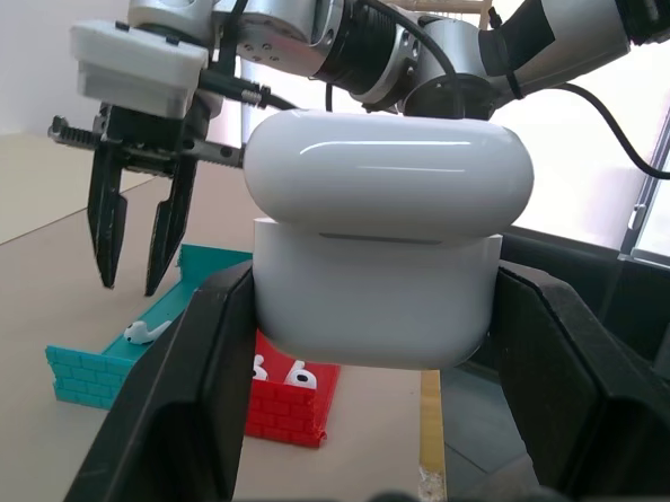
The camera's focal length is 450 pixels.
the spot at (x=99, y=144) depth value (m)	0.233
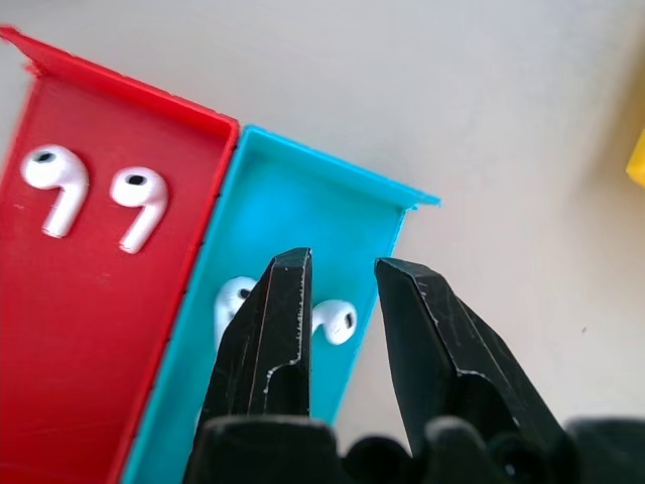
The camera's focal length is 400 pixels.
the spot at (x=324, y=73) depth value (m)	0.162
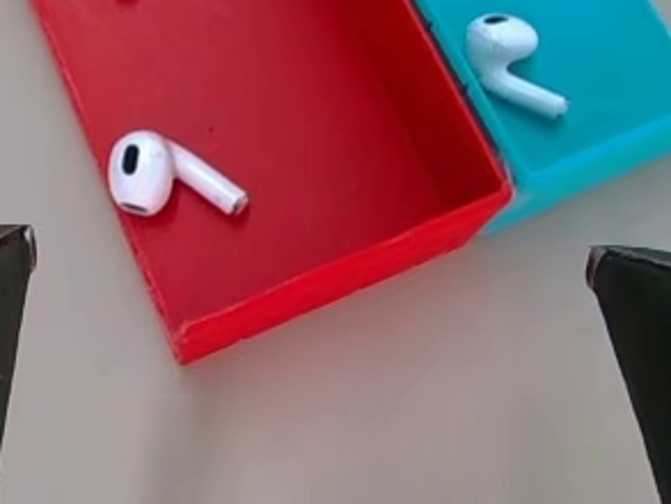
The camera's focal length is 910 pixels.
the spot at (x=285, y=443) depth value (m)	0.200
